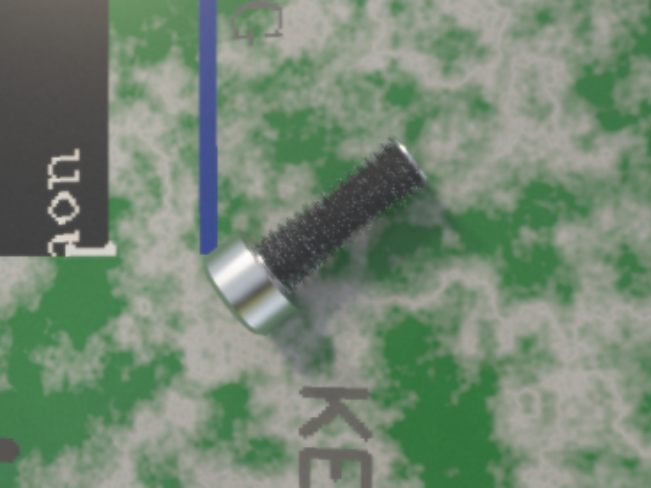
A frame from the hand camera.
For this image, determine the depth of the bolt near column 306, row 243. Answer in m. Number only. 0.144
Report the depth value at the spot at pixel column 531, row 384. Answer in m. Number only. 0.154
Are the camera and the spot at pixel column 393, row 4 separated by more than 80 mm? yes
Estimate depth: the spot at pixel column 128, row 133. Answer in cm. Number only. 16.4
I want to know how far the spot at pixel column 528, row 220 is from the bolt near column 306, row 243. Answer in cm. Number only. 4.2
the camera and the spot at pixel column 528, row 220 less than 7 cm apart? no
